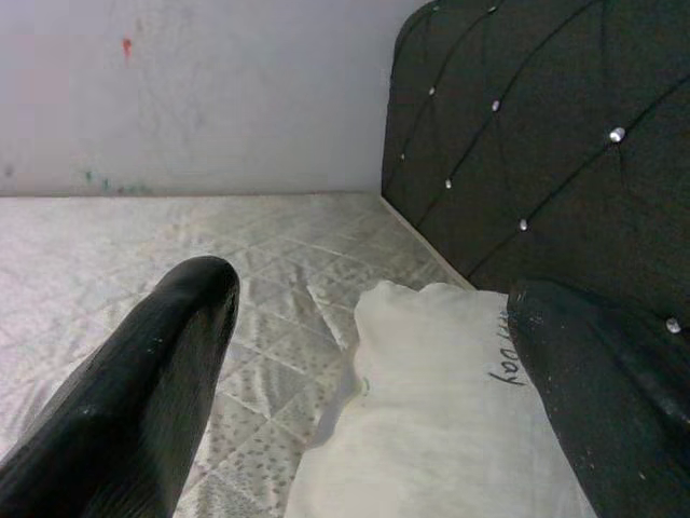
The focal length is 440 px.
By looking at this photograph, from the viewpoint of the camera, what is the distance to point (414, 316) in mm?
565

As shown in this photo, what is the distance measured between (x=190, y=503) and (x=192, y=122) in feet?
3.27

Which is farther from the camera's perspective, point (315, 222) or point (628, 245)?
point (315, 222)

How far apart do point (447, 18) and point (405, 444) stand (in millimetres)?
910

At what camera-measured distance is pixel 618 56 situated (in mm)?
550

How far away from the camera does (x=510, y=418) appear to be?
0.38 m

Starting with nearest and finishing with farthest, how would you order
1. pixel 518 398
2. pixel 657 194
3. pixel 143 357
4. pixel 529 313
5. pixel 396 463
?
1. pixel 143 357
2. pixel 529 313
3. pixel 396 463
4. pixel 518 398
5. pixel 657 194

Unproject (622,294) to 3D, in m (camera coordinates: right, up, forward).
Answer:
(0.349, -0.046, 0.552)

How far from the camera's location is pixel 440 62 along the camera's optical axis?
3.119ft

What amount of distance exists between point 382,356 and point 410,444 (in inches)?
5.50

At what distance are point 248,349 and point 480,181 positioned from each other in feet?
1.72

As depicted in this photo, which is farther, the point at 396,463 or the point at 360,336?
the point at 360,336

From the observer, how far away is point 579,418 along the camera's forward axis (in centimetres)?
7.7

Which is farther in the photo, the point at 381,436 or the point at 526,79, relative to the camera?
the point at 526,79

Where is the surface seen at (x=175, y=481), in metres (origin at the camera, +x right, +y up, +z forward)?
(-0.029, -0.038, 0.074)

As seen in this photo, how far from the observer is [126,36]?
1069mm

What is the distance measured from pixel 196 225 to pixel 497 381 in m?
0.86

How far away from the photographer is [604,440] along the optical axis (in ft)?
0.23

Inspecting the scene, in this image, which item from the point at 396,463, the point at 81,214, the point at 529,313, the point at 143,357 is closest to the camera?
the point at 143,357

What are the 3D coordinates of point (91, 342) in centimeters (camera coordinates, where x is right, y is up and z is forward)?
(-38.8, -12.9, 65.9)

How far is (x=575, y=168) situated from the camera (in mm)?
619

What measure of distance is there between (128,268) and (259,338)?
35.2 centimetres

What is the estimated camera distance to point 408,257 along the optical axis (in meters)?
0.99
